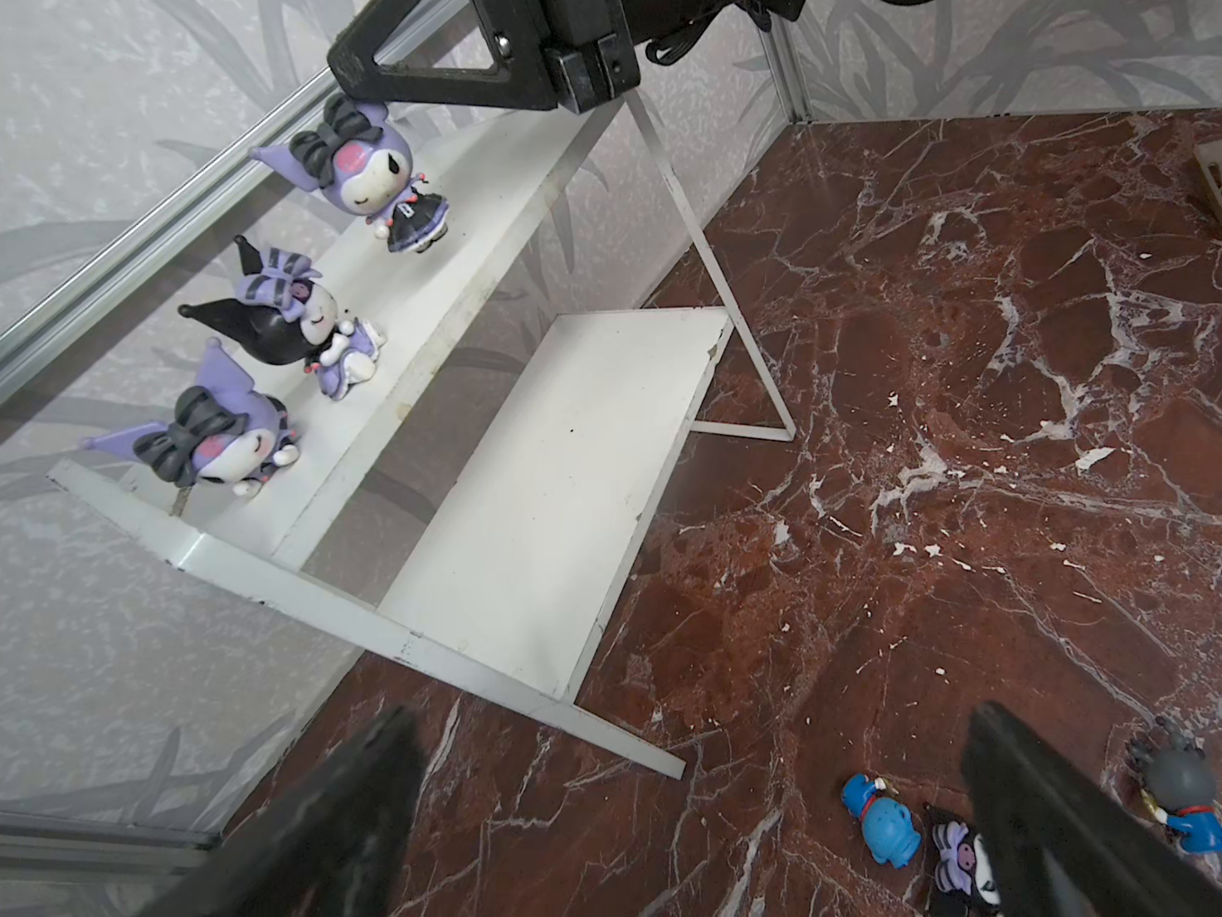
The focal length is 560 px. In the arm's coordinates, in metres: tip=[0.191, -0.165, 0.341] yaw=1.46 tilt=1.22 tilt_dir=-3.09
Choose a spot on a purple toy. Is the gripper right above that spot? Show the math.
Purple toy: pixel (956, 865)
Spot straight below the gripper: (930, 881)
Offset right in the image ≈ 0.019 m
Offset up in the image ≈ 0.004 m
Image right, in the arm's axes = (cos(yaw), sin(yaw)) = (cos(1.46), sin(1.46)) = (0.111, 0.994)
Image up, in the arm's axes = (-sin(yaw), cos(yaw)) = (-0.994, 0.111)
Move = offset right · image right + offset up · image up = 0.019 · (0.111, 0.994) + 0.004 · (-0.994, 0.111) = (-0.002, 0.019) m
Target = tip + move = (0.191, -0.165) + (-0.002, 0.019) = (0.189, -0.146) m
Length of the move = √((-0.002)² + 0.019²) = 0.019 m
Lined up (within 0.02 m)? 0.019 < 0.02, so yes
